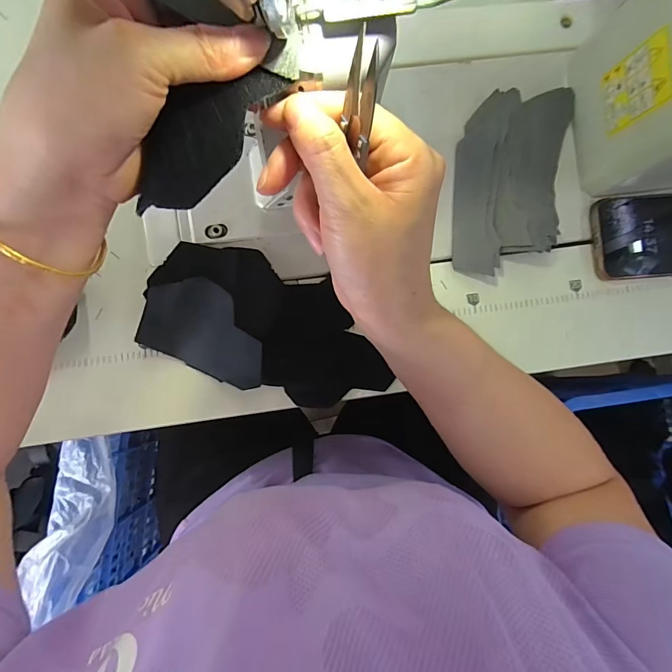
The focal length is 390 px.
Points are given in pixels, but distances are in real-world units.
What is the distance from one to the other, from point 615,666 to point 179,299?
1.153 feet

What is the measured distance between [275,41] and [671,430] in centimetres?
98.5

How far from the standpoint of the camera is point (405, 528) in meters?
0.204

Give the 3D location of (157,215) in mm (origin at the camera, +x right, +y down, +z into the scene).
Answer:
(-156, -106, 345)

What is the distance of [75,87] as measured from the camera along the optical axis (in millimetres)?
143

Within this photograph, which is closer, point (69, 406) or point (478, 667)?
point (478, 667)

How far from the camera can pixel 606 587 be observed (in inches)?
8.10

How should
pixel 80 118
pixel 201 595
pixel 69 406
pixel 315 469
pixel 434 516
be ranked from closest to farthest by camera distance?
pixel 80 118
pixel 201 595
pixel 434 516
pixel 69 406
pixel 315 469

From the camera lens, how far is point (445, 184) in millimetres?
366

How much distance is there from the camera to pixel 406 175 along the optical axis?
179 mm

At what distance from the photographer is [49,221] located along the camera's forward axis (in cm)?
17.1

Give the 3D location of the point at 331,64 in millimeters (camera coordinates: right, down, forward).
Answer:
(-2, -126, 182)

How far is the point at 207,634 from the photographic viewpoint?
0.529ft

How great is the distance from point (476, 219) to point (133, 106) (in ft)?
0.964

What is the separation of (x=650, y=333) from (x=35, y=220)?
22.36 inches

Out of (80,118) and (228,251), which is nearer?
(80,118)

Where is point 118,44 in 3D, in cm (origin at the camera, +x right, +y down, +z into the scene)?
(-7.9, -10.6, 14.4)

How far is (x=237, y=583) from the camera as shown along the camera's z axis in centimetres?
17.7

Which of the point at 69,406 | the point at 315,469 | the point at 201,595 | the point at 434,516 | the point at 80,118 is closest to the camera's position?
the point at 80,118

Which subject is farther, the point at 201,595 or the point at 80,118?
the point at 201,595

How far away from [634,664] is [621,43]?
15.81 inches

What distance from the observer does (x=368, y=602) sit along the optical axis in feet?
0.577

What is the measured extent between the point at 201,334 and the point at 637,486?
0.961 m
